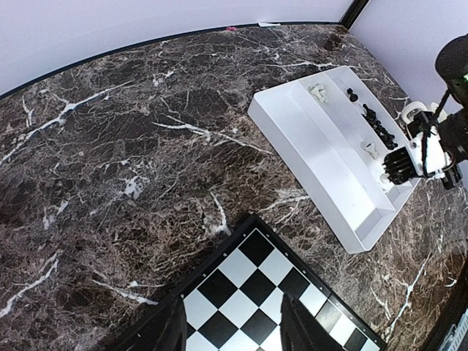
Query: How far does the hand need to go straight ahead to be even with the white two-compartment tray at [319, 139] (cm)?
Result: 30.9 centimetres.
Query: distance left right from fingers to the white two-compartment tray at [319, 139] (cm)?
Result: 14.1 centimetres to the right.
